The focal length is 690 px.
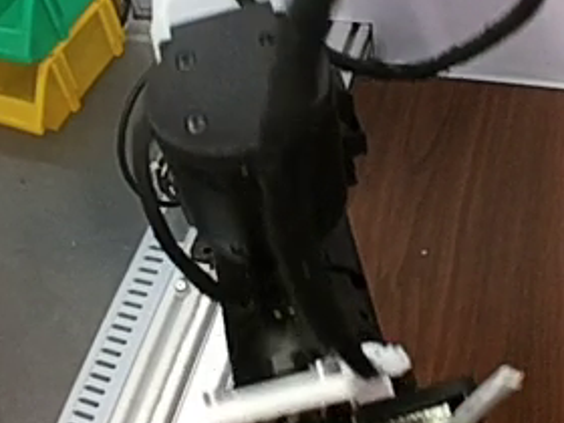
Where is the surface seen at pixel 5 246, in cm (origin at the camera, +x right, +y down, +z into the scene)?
(-25.4, 3.8, 59.7)

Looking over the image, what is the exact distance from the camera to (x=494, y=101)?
613mm

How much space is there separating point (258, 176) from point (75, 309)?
40.5 cm

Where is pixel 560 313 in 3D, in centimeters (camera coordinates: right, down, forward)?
(20.4, 8.0, 47.6)

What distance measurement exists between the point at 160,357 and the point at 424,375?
0.642 feet

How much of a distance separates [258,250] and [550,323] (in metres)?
0.336

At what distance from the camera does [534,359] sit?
1.506ft

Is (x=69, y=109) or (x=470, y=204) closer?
(x=470, y=204)

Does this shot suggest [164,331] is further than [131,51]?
No

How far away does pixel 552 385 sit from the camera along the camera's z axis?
44.5 cm

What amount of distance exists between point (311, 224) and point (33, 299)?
42.3 cm

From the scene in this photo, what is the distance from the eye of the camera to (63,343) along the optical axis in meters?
0.528

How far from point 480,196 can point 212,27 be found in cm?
39.3

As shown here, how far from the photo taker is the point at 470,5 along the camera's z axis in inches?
25.11

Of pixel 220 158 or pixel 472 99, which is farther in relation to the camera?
pixel 472 99

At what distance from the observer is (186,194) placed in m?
0.204

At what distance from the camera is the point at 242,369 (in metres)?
0.230

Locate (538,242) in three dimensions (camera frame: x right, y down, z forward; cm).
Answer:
(20.2, 2.8, 51.6)

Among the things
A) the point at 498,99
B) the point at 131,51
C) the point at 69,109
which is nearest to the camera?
the point at 498,99

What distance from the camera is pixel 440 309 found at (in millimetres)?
497

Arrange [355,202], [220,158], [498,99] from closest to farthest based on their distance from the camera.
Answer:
[220,158]
[355,202]
[498,99]

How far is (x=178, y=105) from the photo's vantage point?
7.58 inches

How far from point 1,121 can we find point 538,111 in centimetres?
53.5
